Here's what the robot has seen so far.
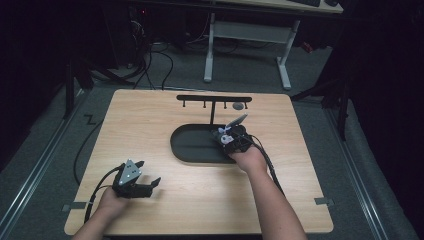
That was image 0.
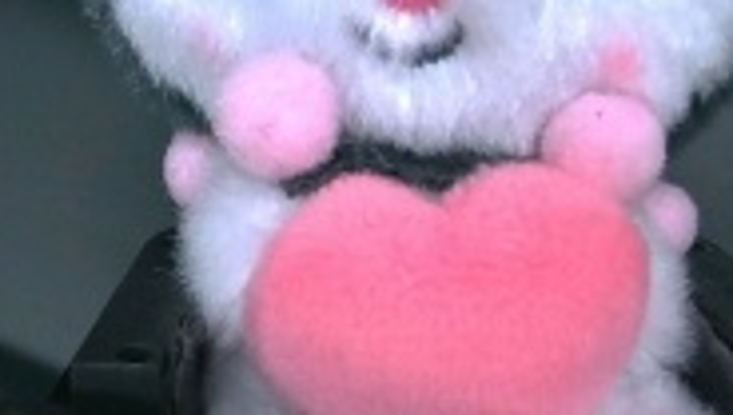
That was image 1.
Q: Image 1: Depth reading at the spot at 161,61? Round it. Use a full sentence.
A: The scene depth at the spot at 161,61 is 7 cm.
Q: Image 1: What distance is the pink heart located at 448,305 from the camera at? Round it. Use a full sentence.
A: The estimated depth of the pink heart located at 448,305 from the camera is 6 cm.
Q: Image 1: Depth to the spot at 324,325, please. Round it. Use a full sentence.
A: The camera's distance to the spot at 324,325 comes out to 6 cm.
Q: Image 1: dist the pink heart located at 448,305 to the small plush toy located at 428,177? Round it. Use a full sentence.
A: Taking depth into account, the pink heart located at 448,305 and the small plush toy located at 428,177 are 1 cm apart.
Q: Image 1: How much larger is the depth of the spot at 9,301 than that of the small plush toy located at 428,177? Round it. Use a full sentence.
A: The range offset of the spot at 9,301 beyond the small plush toy located at 428,177 is 7 cm.
